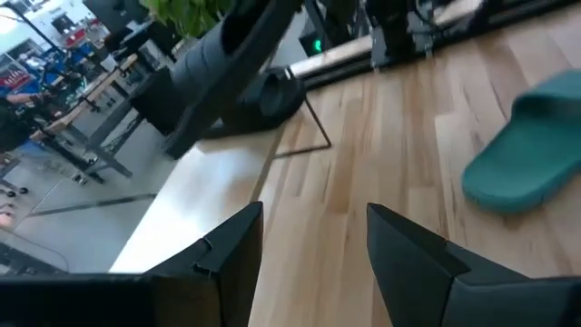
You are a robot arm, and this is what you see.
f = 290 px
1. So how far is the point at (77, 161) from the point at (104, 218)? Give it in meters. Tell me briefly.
roughly 1.00 meters
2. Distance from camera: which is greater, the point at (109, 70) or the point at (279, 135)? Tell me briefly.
The point at (109, 70).
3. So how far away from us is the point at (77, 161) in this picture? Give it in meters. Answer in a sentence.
I'd estimate 3.42 meters.
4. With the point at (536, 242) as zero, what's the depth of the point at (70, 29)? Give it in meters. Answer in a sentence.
The point at (70, 29) is 3.30 meters farther back.
